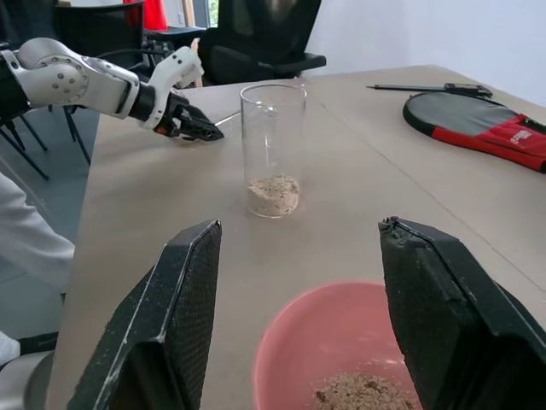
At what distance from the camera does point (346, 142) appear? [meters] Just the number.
0.495

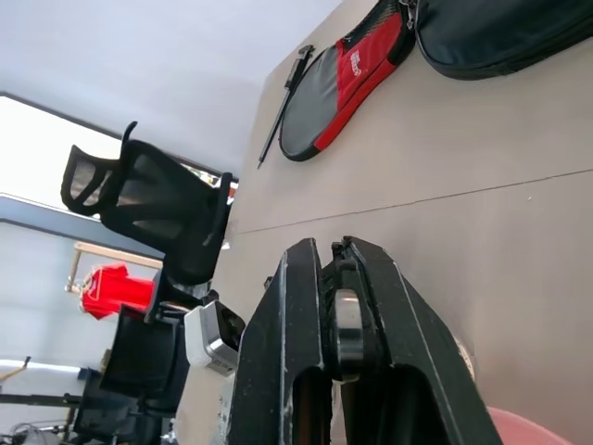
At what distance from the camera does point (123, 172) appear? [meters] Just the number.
1.132

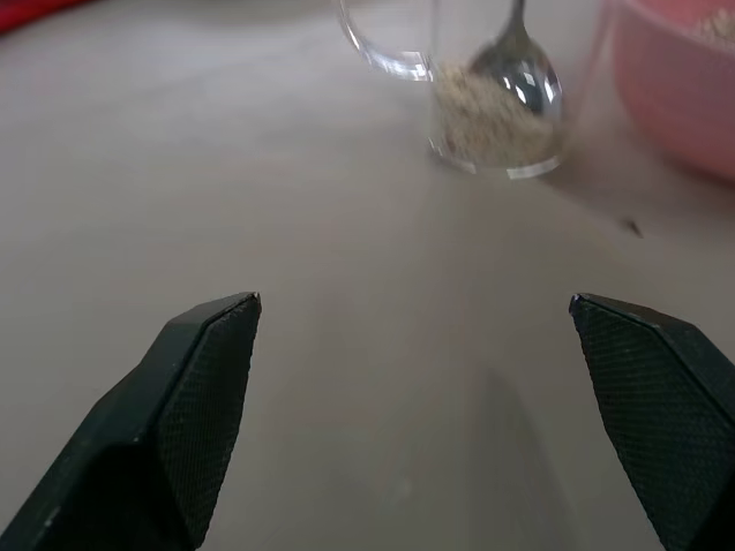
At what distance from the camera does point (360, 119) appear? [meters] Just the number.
0.217

